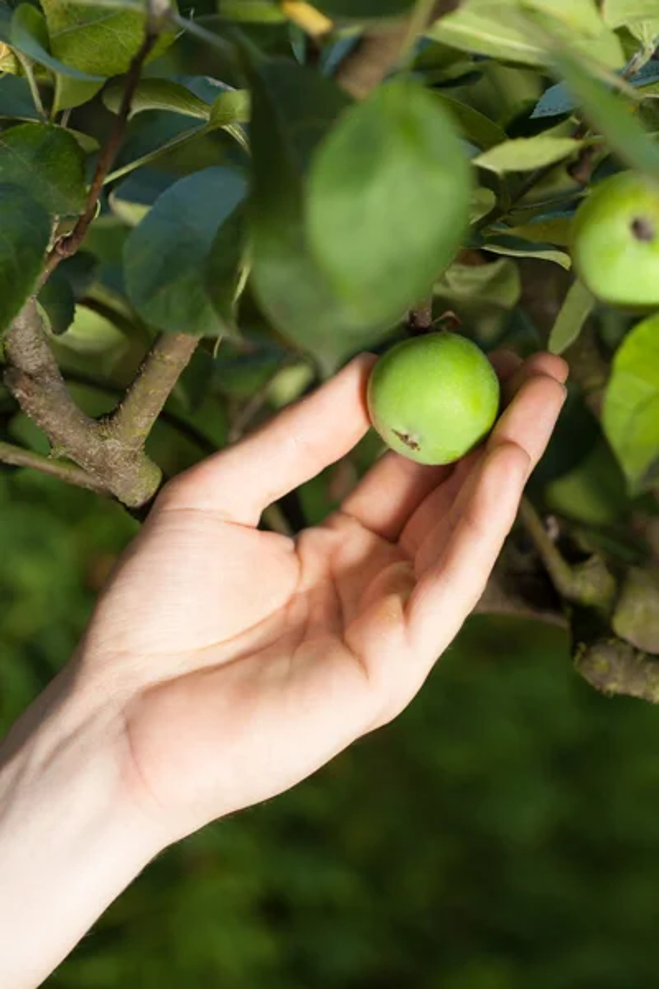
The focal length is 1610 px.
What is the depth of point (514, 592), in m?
0.764
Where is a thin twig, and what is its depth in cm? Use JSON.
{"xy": [104, 155], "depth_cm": 47.6}
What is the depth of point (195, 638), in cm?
68.3
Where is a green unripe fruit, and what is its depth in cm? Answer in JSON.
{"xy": [434, 398], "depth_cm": 58.0}
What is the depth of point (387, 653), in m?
0.650
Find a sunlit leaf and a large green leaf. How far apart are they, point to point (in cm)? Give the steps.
Sunlit leaf: pixel (387, 201), depth ≈ 37.0 cm
Large green leaf: pixel (285, 218), depth ≈ 39.0 cm
Offset in the image plane ≈ 2.4 cm
Depth offset = 39.0 - 37.0 = 2.0 cm
Distance = sqrt(offset in the image plane^2 + depth offset^2) = sqrt(2.4^2 + 2.0^2) = 3.1 cm
